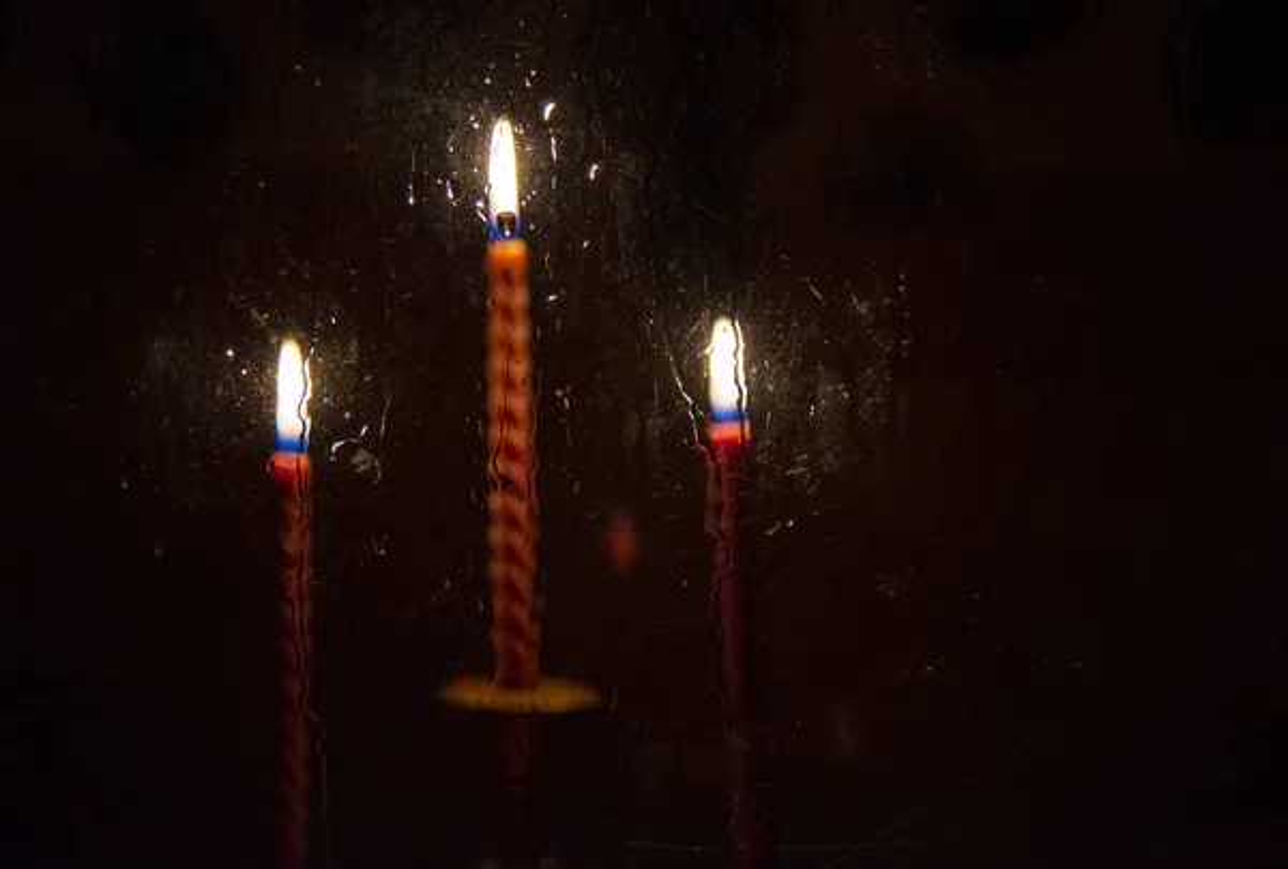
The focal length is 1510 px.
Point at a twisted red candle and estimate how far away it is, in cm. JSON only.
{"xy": [733, 576], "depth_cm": 31.0}
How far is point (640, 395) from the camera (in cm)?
36.0
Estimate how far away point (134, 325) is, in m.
0.369
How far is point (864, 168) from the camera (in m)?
0.367
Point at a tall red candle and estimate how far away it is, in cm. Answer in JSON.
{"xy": [509, 430], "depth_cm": 32.4}
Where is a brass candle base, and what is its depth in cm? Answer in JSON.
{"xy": [518, 698], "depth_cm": 33.0}
